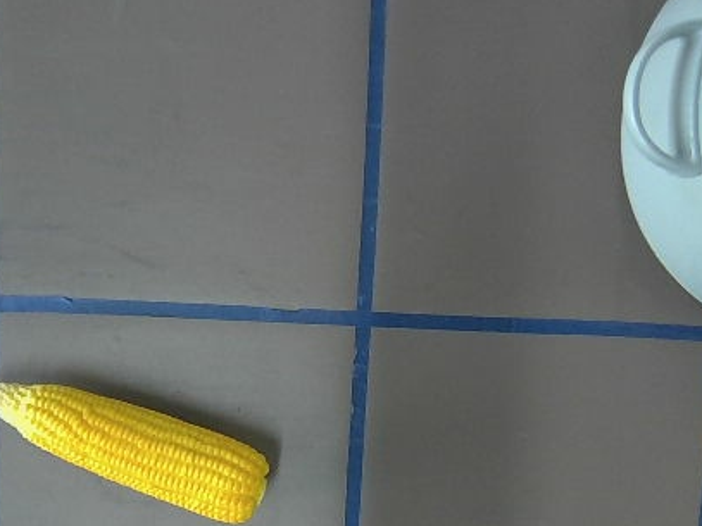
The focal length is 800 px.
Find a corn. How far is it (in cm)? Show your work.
Pixel: (194, 468)
Endpoints: (109, 478), (135, 405)
Apparent span = sqrt((135 - 109)^2 + (478 - 405)^2) = 77 px
Actual span ≈ 4.7 cm
Distance = focal length * actual span / apparent span = 800 * 4.7 / 77 = 48.8 cm
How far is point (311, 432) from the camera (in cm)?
52.7
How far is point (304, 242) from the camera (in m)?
0.510
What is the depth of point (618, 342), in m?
0.523
